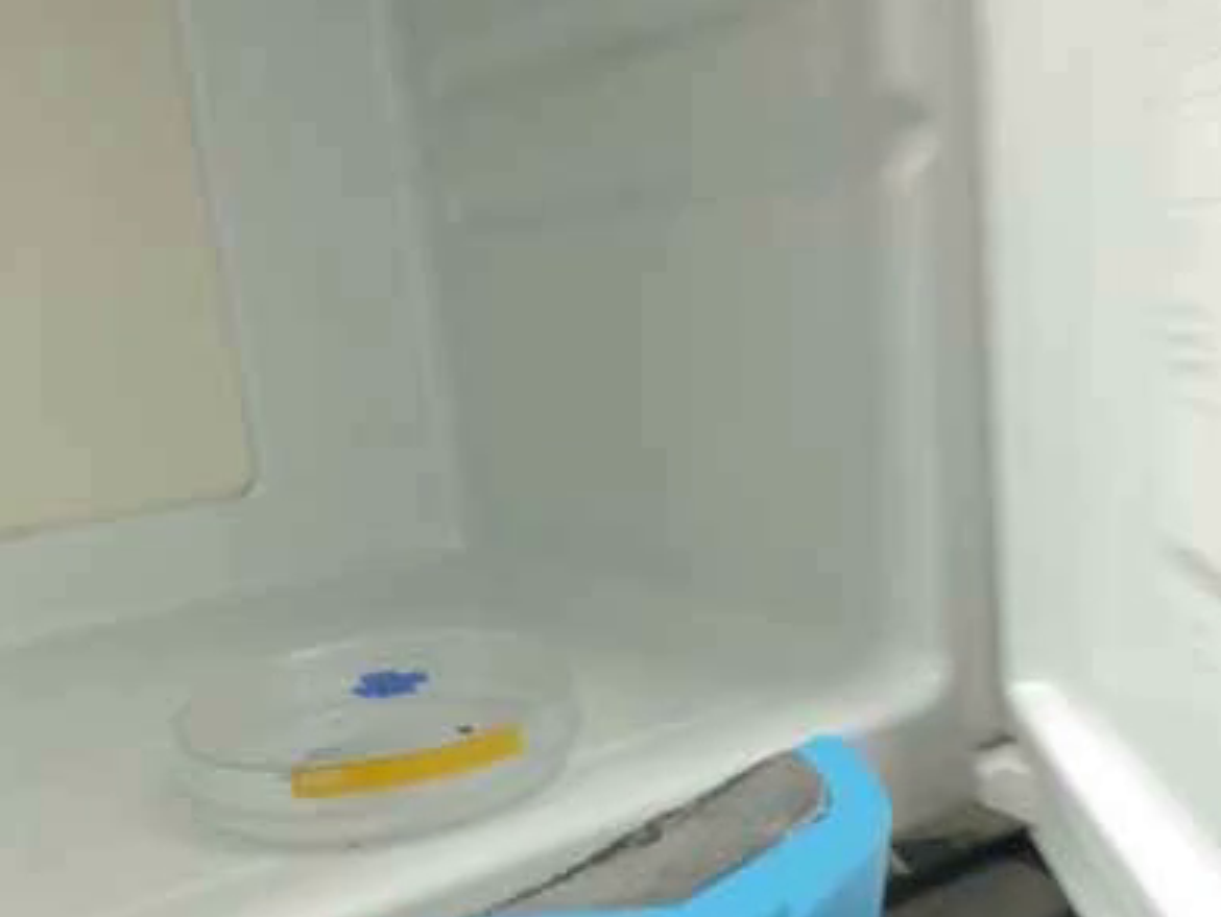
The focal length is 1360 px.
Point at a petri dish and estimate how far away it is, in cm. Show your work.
Pixel: (377, 740)
Opposite edges: (184, 764), (575, 711)
Span in pixels = √((575 - 184)² + (764 - 711)²) = 395 px
Real span ≈ 10.6 cm
Depth = focal length × real span / span in pixels = 1360 × 10.6 / 395 = 36.5 cm
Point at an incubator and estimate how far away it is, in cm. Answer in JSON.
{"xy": [674, 317], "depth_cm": 41.3}
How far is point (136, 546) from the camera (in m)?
0.530
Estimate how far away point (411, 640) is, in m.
0.457
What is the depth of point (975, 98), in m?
0.310
